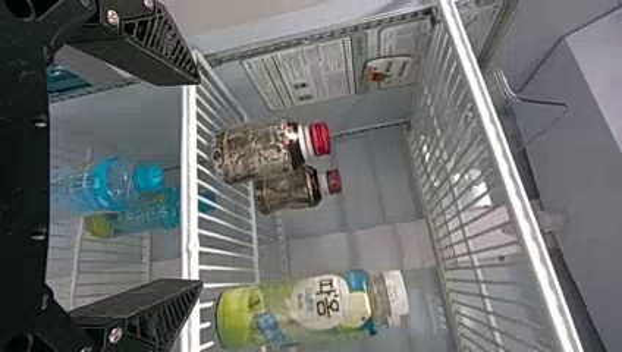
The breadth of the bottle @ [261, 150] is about 0.059 metres.
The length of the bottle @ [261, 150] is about 0.128 metres.
